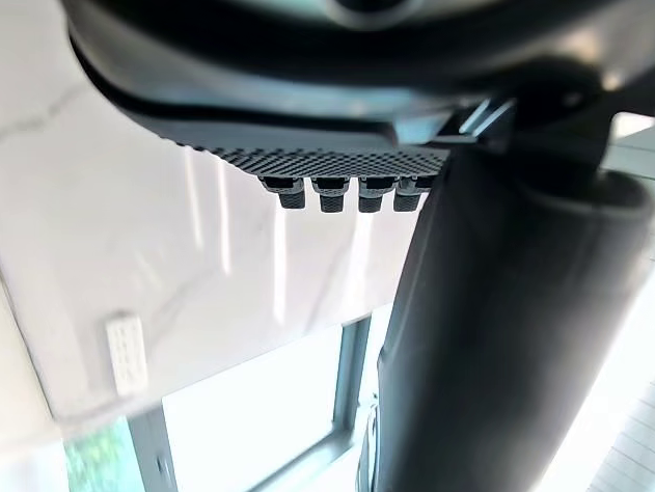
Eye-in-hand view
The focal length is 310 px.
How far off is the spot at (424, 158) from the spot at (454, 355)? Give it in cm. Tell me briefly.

Close to 3.9 centimetres.

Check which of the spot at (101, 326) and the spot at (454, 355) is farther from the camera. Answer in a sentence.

It's the spot at (101, 326).

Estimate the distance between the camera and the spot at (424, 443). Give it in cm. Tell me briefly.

Depth: 5.9 centimetres.

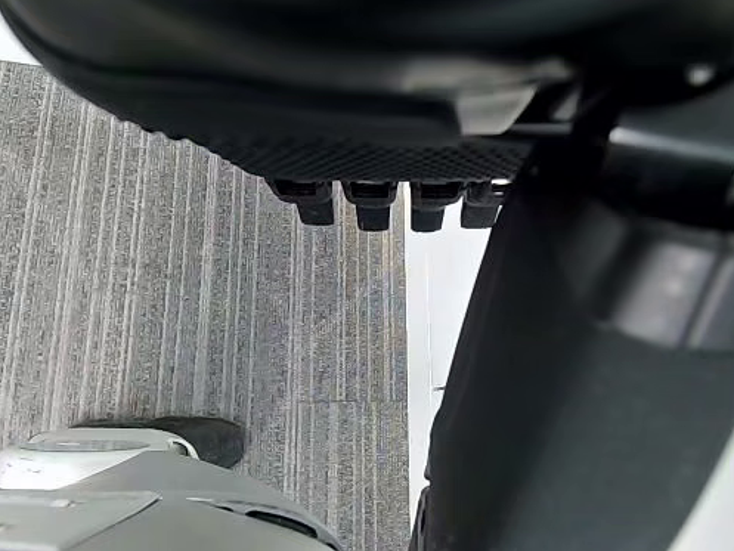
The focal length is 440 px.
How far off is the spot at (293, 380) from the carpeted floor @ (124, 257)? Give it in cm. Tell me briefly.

Close to 26.0 centimetres.

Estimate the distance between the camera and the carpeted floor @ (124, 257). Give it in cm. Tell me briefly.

Depth: 57.4 centimetres.

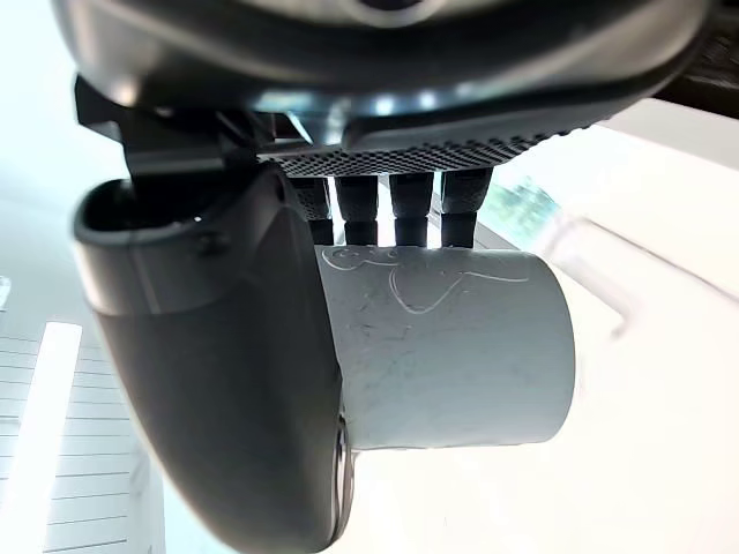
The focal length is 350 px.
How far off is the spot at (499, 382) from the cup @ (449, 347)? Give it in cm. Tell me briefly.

Close to 1.7 centimetres.

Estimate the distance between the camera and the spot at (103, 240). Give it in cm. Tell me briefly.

Depth: 4.1 centimetres.

